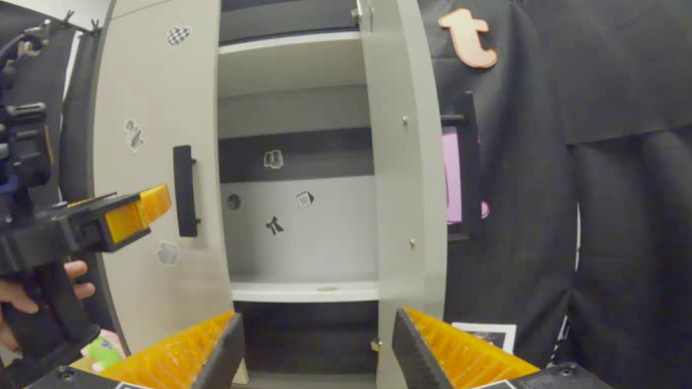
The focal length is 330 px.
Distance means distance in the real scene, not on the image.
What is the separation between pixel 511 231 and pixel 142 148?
0.569 metres

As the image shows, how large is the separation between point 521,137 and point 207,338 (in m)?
0.585

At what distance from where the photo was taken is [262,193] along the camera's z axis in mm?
411

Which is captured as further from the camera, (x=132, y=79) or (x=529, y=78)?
(x=529, y=78)

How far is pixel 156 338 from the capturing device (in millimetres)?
247

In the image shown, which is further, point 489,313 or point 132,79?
point 489,313

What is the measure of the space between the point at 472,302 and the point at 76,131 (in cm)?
83.1

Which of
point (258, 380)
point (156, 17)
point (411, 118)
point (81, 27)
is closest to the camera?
point (411, 118)

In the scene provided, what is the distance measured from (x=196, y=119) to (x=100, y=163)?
10.7 centimetres

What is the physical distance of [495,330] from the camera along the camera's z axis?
0.356m

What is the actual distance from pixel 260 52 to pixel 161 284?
0.848ft

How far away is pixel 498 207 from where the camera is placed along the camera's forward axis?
524 millimetres

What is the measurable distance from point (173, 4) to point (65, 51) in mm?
417

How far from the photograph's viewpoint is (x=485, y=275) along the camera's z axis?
531 millimetres

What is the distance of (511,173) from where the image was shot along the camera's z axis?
0.521m

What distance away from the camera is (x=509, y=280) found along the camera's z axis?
0.533 m

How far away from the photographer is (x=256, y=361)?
0.330 metres

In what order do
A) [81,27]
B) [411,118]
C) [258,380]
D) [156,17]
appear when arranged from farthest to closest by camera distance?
[81,27] > [258,380] > [156,17] > [411,118]

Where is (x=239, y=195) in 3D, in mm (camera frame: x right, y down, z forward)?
(-140, 2, 410)

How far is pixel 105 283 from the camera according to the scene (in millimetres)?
238

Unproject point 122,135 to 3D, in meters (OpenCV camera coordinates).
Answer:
(-0.192, -0.059, 0.225)

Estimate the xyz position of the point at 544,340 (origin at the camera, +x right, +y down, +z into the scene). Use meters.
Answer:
(0.455, 0.364, 0.549)

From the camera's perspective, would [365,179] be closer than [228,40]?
No
